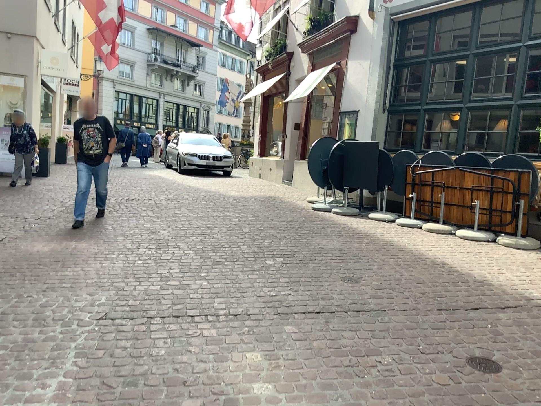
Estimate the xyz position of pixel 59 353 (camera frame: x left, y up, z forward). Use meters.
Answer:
(1.16, -0.84, 2.52)

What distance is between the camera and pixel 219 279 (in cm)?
383

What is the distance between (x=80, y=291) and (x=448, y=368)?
8.52 ft

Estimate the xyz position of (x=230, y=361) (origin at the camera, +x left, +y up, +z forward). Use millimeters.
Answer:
(198, -877, 2492)

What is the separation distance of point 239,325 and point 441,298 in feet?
5.46

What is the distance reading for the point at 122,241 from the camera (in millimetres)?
4891

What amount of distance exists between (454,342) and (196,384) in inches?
62.8

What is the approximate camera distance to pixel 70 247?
4570mm

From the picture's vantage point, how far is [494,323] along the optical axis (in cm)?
307

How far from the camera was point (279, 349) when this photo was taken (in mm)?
2648

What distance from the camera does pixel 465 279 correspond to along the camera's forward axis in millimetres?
4004

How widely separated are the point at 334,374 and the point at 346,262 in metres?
2.13

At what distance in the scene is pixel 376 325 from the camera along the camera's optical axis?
2.99 m

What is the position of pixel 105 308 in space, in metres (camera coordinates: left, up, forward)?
(1.11, -0.73, 3.12)

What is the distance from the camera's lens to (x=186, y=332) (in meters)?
2.83

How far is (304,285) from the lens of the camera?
3740 mm

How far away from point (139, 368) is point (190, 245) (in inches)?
98.8
